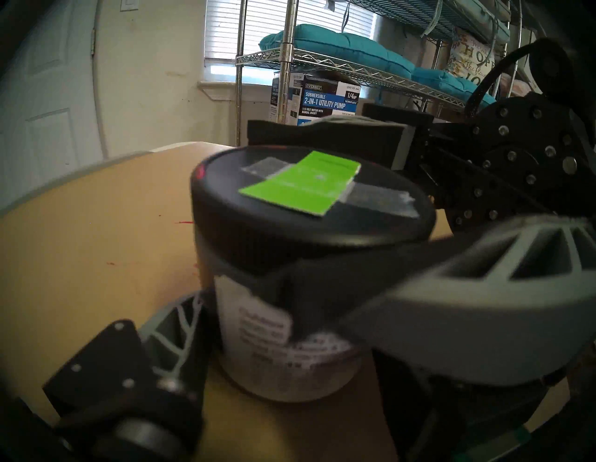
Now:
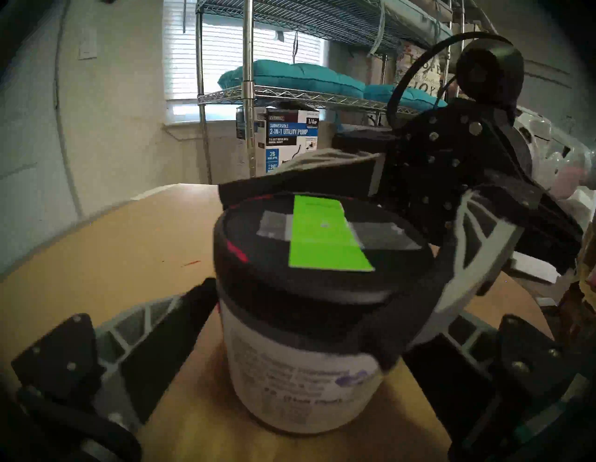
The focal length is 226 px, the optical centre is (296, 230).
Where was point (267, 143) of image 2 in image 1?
[300, 112]
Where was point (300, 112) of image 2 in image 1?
[340, 84]
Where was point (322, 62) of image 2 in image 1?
[373, 38]
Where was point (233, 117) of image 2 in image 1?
[269, 83]
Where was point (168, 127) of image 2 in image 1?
[203, 85]
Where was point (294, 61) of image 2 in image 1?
[343, 31]
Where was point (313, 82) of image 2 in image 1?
[359, 54]
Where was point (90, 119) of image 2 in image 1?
[126, 70]
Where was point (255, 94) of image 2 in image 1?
[294, 58]
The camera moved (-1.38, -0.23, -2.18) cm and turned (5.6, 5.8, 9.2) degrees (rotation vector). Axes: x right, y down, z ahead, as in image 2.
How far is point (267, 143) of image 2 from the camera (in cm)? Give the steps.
Match in image 1: (300, 112)
Lens distortion: small
Corrected for the turn = (300, 112) rotated by (-5.6, -5.8, -9.2) degrees = (261, 141)
Parallax in x = 261 - 267 = -6 px, too small to triangulate
Depth by eye ≈ 65.9 cm
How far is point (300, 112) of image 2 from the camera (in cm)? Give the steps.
Match in image 1: (340, 84)
Lens distortion: too large to triangulate
Depth by eye ≈ 68.0 cm
